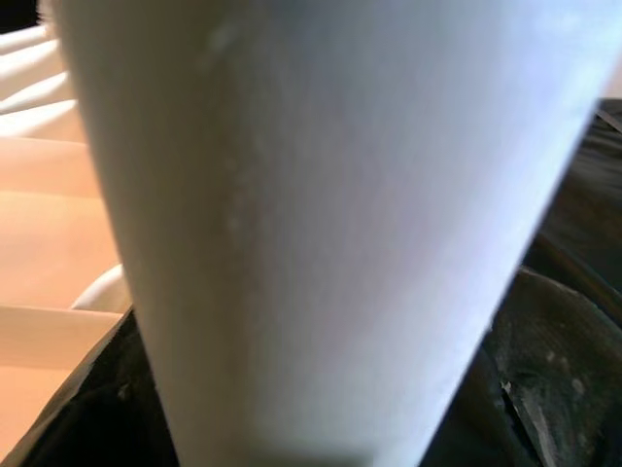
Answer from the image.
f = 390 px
Can you tell how far the surface at x=395, y=238 is from the camera?
(A) 2.5 centimeters
(B) 5.3 centimeters
Answer: B
Can you tell how far the surface at x=546, y=352 is from the camera?
(A) 2.9 centimeters
(B) 1.4 centimeters
(C) 0.6 centimeters
(D) 6.2 centimeters
Answer: D
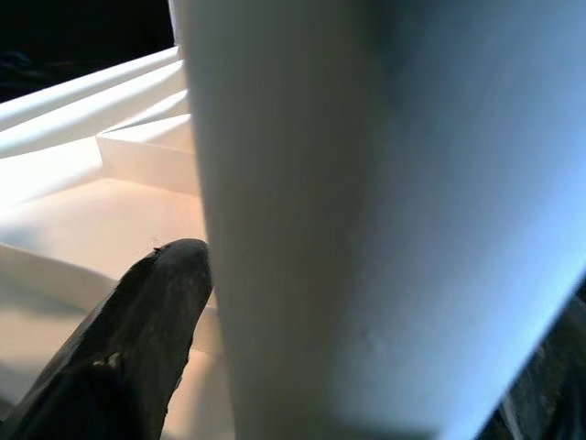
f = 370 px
Can you tell how far the surface at x=585, y=339 is from the camera?
(A) 9.1 centimeters
(B) 6.1 centimeters
Answer: B
Can you tell how far the surface at x=173, y=312 is from the camera?
(A) 5.0 centimeters
(B) 7.2 centimeters
(C) 10.3 centimeters
(D) 3.5 centimeters
Answer: B
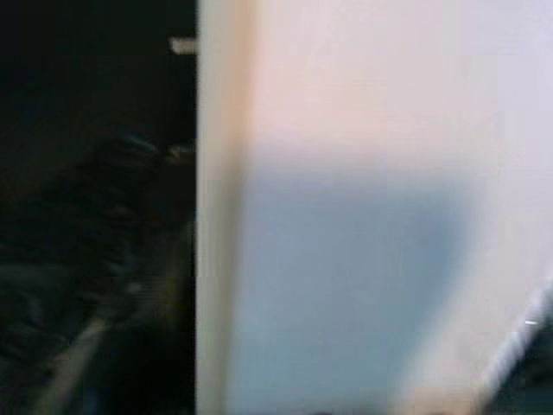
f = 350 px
Can you tell how far the surface at x=377, y=111 is from the camera?
(A) 1.0 centimeters
(B) 6.6 centimeters
(C) 3.4 centimeters
(D) 1.8 centimeters
Answer: B
Can you tell how far the surface at x=365, y=280 is from the camera?
(A) 3.4 centimeters
(B) 12.5 centimeters
(C) 6.5 centimeters
Answer: C
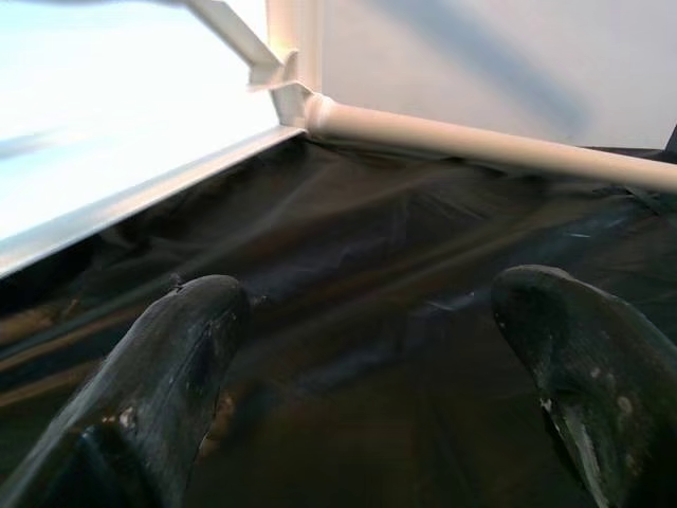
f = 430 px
Can you tell how far the surface at x=218, y=367 is from the camera?
(A) 14.5 centimeters
(B) 8.0 centimeters
Answer: B
Can you tell how far the surface at x=164, y=396 is from the camera?
(A) 22.1 centimeters
(B) 6.2 centimeters
(C) 14.4 centimeters
(D) 9.4 centimeters
Answer: B
